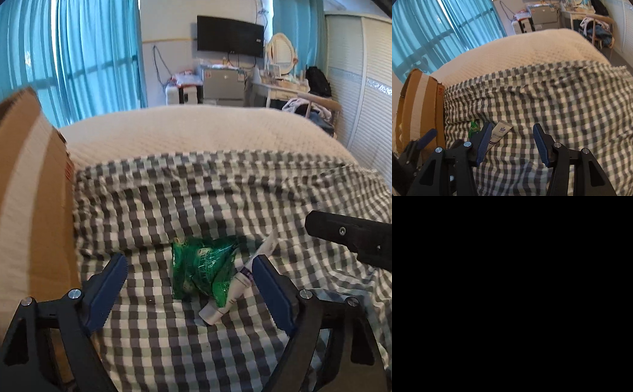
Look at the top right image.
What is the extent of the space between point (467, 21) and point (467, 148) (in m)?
2.28

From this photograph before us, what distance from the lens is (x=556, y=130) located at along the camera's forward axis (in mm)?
169

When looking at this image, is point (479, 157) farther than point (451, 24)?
No

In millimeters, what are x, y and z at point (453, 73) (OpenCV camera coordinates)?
(-223, -92, 330)

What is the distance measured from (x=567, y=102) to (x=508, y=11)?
6.318ft

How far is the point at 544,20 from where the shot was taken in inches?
44.50

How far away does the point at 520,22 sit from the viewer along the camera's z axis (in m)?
1.16

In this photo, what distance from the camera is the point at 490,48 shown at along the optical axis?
34.2 cm

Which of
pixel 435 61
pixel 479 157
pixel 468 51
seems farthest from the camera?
pixel 435 61

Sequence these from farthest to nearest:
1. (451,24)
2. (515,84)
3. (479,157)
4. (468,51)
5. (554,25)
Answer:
(451,24) → (554,25) → (468,51) → (515,84) → (479,157)

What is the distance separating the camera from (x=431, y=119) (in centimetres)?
20.7

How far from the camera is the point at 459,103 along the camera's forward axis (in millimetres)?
259

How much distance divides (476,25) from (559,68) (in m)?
2.13

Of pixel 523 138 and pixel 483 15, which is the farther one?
pixel 483 15

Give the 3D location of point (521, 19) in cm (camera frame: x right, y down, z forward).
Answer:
(13.3, -112.8, 113.0)

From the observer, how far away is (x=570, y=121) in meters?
0.16

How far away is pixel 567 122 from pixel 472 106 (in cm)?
21.3

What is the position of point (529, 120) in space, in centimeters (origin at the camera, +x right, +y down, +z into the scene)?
(3.4, 4.5, 20.1)

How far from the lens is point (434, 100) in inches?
9.39

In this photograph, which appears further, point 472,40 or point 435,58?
point 472,40

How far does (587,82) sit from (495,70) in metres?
0.21

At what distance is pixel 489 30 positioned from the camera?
166.4cm
